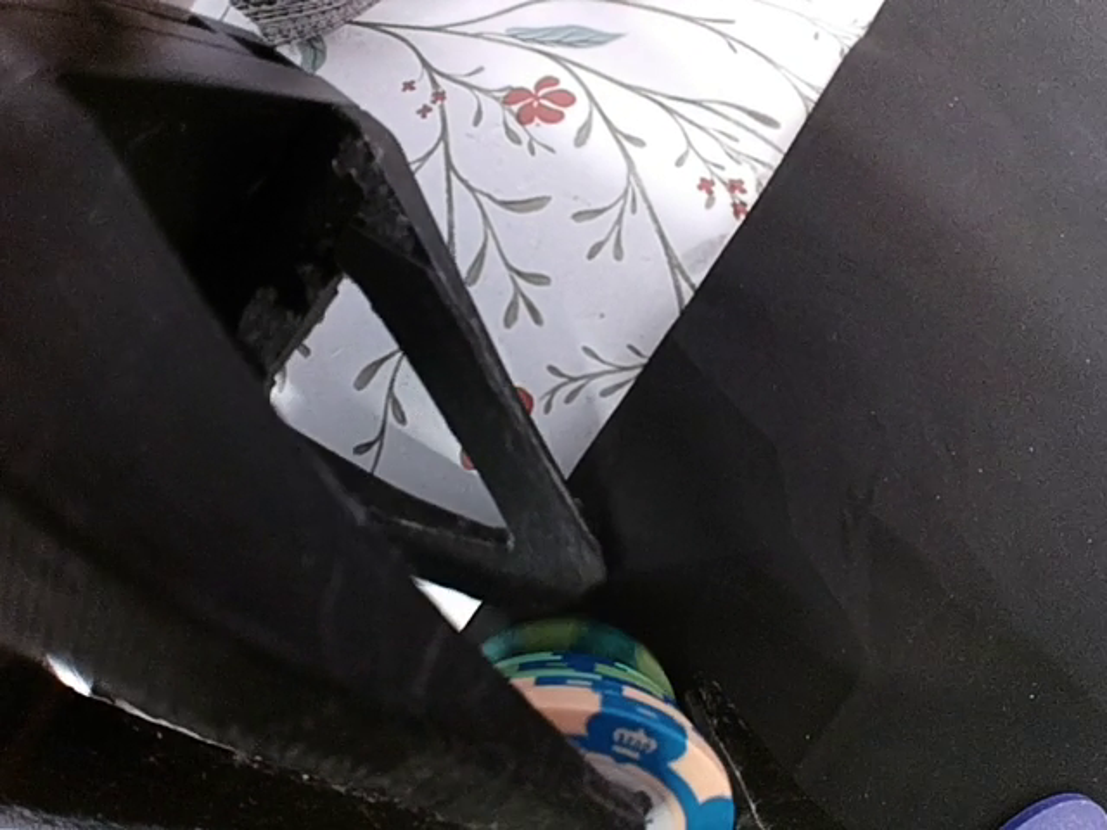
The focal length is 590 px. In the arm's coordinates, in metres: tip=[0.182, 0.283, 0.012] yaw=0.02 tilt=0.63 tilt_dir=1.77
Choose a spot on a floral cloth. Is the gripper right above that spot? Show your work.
Floral cloth: pixel (594, 142)
Where the gripper would land: (567, 706)
Offset right in the picture ≈ 0.009 m
Offset up in the picture ≈ 0.112 m
Picture right, in the arm's axes = (cos(yaw), sin(yaw)) = (cos(0.02), sin(0.02)) = (1.000, 0.020)
Picture up, in the arm's axes = (-sin(yaw), cos(yaw)) = (-0.020, 1.000)
Move = offset right × picture right + offset up × picture up = 0.009 × (1.000, 0.020) + 0.112 × (-0.020, 1.000) = (0.007, 0.112) m
Goal = tip + move = (0.182, 0.283) + (0.007, 0.112) = (0.189, 0.395) m
Distance to move = √(0.007² + 0.112²) = 0.112 m
Lined up (within 0.02 m)? 0.112 ≥ 0.02, so no
